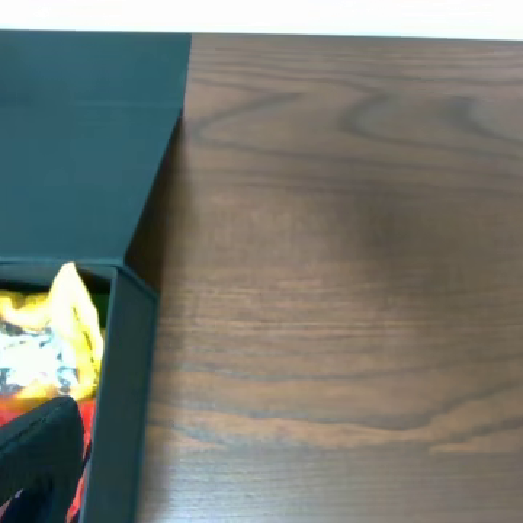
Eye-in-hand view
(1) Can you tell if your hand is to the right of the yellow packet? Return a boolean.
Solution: true
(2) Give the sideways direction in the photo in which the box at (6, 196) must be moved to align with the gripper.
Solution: right
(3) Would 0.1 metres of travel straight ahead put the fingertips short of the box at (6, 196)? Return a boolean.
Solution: true
